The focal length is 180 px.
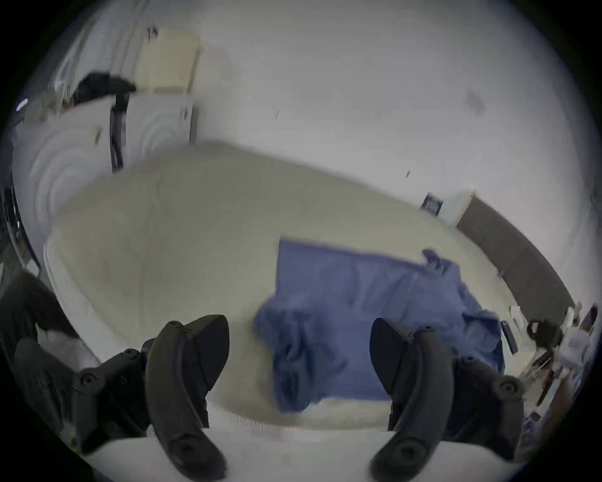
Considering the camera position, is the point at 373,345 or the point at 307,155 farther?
the point at 307,155

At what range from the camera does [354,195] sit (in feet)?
2.78

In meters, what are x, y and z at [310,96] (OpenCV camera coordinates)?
(0.057, -0.911, 0.870)

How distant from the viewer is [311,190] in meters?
0.72

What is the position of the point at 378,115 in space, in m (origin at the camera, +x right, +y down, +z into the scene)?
(0.487, -0.792, 0.866)

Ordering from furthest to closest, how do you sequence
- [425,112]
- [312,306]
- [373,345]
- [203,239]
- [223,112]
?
[223,112]
[425,112]
[203,239]
[312,306]
[373,345]

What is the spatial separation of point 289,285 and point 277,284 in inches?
0.85

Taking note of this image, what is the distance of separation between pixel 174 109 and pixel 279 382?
1.36m

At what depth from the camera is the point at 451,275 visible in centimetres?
45.1

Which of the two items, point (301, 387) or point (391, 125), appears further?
point (391, 125)

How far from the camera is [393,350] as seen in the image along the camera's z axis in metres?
0.07

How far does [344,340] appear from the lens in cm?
24.2

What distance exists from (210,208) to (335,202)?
0.45 meters

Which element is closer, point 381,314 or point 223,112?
point 381,314

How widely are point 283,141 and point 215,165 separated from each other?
572 millimetres

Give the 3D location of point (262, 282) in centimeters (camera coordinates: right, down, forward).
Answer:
(-6.7, 7.1, 29.5)

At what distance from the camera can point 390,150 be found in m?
0.98

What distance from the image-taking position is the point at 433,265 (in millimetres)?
479

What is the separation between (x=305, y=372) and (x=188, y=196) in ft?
1.67

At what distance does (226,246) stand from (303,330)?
21.6cm

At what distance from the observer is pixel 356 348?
235mm

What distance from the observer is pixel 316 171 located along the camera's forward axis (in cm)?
103.5

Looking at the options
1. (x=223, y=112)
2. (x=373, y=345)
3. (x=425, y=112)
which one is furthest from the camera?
(x=223, y=112)
